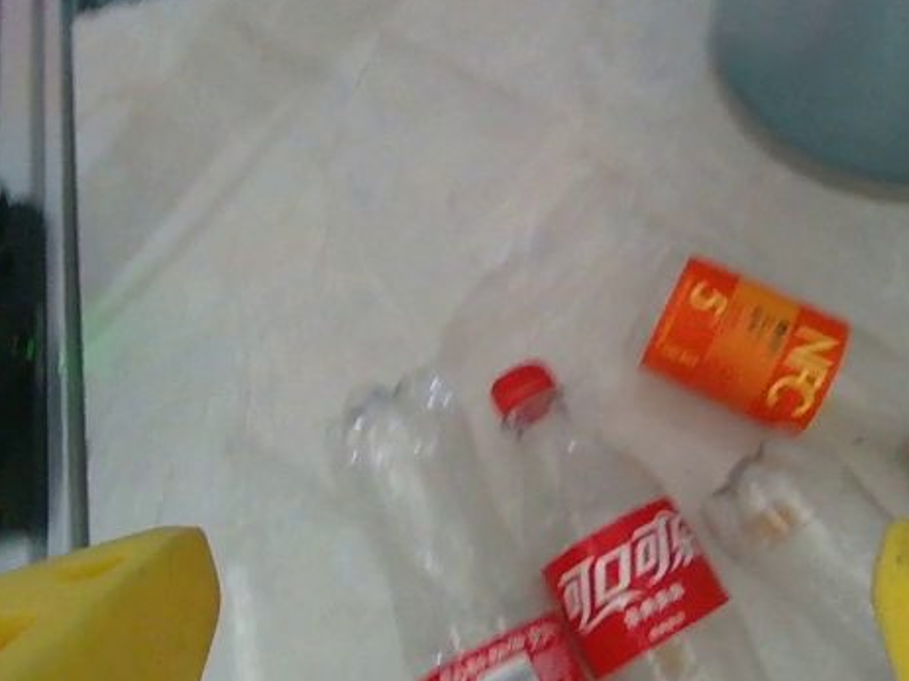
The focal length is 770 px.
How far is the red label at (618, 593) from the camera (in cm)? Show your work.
True size ≈ 5.7 cm
Endpoints: (570, 621), (700, 547)
Size in the image = √((700 − 570)² + (621 − 547)²) = 150 px
Distance = focal length × true size / size in the image = 770 × 5.7 / 150 = 29.3 cm
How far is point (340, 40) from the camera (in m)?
0.498
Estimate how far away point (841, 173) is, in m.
0.415
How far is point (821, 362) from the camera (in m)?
0.320
